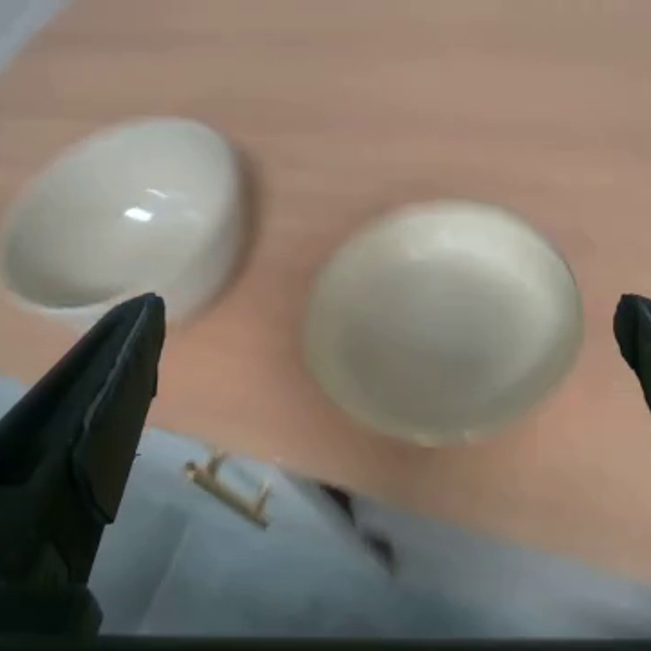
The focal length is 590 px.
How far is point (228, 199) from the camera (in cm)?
32.6
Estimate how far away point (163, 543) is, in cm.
105.6
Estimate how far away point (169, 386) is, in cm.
35.8
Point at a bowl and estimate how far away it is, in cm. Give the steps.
Position in the image: (443, 322)
Endpoints: (340, 405), (543, 239)
Span in pixels = sqrt((543 - 340)**2 + (405 - 239)**2) = 262 px
Physical span ~ 14.0 cm
Distance from the camera = focal length * physical span / span in pixels = 590 * 14.0 / 262 = 31.5 cm
